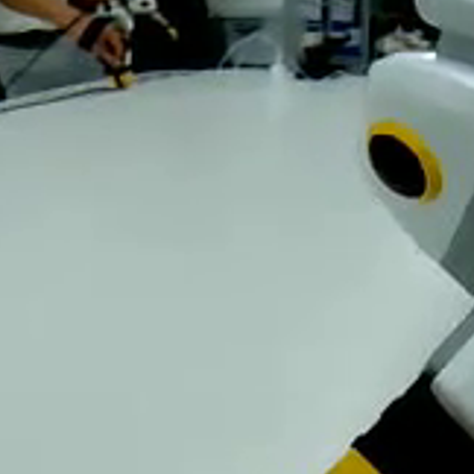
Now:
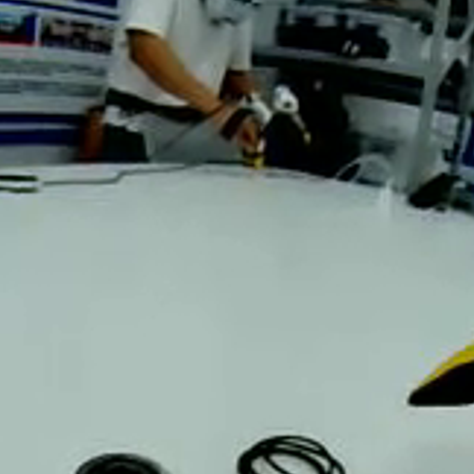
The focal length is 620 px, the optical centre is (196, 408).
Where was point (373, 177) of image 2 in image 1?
[256, 58]
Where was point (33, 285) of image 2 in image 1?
out of view
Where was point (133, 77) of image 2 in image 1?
out of view
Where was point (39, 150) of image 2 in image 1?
out of view
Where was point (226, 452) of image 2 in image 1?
out of view
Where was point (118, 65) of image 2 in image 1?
out of view
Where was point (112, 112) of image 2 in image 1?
out of view
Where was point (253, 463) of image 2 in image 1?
out of view
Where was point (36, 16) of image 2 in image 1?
out of view
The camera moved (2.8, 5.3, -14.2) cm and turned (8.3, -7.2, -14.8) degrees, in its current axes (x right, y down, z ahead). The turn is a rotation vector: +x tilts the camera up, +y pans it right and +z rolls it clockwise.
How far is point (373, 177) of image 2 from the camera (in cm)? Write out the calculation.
Same point in image 1: (256, 58)
Lens distortion: too large to triangulate
Depth by eye ≈ 192.0 cm
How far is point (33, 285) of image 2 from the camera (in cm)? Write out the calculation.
Same point in image 1: out of view, so can't triangulate
Depth by eye ≈ 52.2 cm
